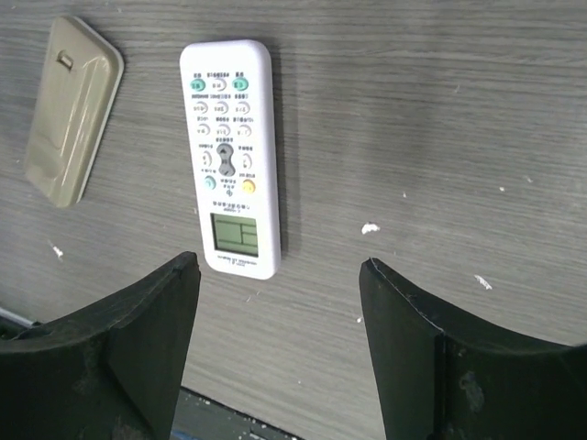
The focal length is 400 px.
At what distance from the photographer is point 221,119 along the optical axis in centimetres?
20.7

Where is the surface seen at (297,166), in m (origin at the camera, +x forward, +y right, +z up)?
(0.224, 0.002, 0.030)

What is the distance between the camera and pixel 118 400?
0.079 m

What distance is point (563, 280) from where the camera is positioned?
0.630ft

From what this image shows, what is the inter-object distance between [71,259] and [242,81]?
24.9 centimetres

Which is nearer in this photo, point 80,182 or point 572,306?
point 572,306

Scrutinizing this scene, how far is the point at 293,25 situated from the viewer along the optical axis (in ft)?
0.644

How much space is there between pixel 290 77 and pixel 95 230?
0.681ft

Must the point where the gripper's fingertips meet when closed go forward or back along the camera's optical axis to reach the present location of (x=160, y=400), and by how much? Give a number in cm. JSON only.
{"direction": "back", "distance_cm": 4.5}

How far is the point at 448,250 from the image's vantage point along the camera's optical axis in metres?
0.209

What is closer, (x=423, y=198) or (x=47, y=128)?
(x=423, y=198)

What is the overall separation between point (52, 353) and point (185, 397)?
1.086 ft

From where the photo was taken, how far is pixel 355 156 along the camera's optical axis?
0.687ft

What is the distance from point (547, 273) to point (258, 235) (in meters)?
0.149

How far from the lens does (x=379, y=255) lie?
226 millimetres

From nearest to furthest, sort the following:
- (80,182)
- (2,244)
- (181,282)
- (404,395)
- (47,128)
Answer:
(404,395) → (181,282) → (47,128) → (80,182) → (2,244)

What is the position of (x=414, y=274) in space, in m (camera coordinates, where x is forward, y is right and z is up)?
(0.221, 0.067, -0.030)

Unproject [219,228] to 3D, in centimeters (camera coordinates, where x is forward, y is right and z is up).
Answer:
(23.6, -4.4, -0.5)

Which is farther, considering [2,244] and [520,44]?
[2,244]

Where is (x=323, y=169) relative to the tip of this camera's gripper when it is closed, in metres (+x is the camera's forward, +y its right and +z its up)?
(0.070, 0.022, 0.045)

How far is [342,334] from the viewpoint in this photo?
25.6cm

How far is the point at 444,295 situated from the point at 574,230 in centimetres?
6.9

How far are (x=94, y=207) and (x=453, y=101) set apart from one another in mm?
263

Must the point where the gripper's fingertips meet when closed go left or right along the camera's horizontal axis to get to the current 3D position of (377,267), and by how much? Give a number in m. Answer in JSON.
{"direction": "right", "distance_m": 0.033}

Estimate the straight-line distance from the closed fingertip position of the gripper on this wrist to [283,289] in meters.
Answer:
0.116

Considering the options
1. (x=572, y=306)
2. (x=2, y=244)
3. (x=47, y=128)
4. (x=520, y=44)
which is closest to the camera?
(x=520, y=44)

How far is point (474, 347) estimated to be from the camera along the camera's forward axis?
0.215 ft
